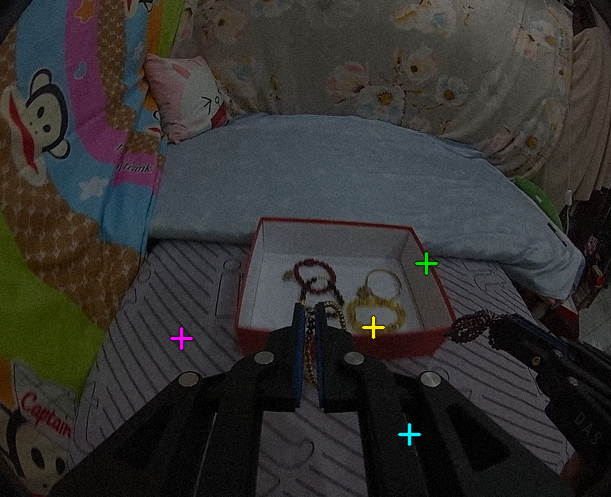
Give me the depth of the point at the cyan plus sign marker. ~4.5 centimetres
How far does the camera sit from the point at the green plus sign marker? ~30.2 centimetres
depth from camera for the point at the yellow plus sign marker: ~28.5 centimetres
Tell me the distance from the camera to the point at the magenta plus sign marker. ~25.1 centimetres
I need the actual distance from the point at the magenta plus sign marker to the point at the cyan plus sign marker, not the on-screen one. ~27.5 centimetres
